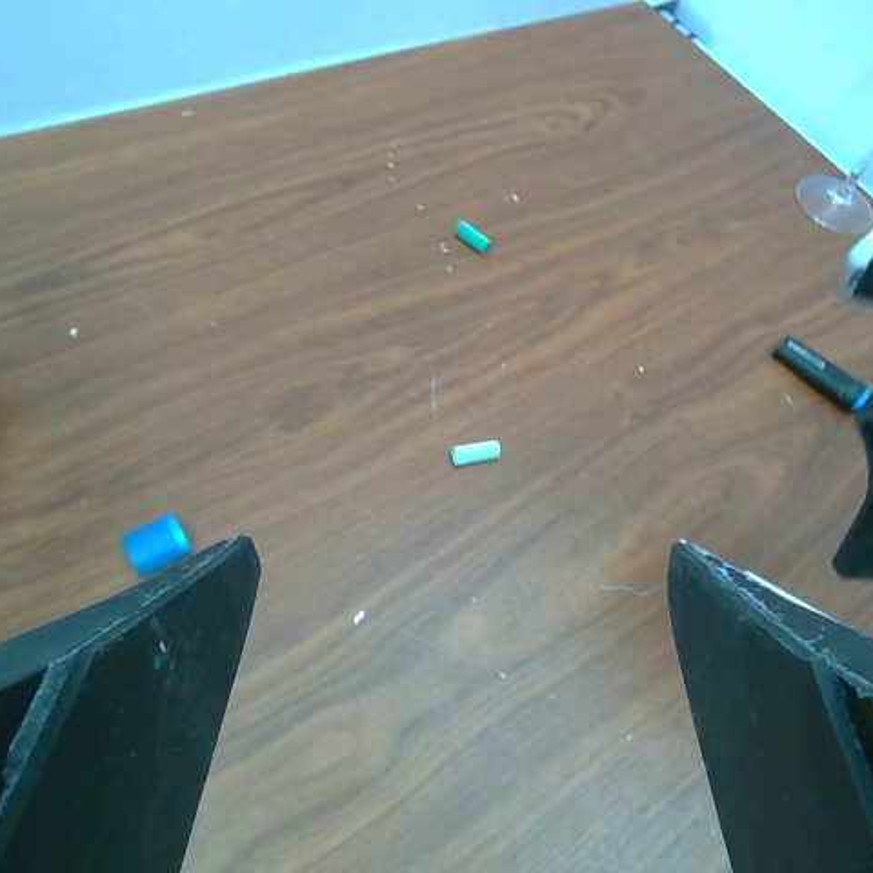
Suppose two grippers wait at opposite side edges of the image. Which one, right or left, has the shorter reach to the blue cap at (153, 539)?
left
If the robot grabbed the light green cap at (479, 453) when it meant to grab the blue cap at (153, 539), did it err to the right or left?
right
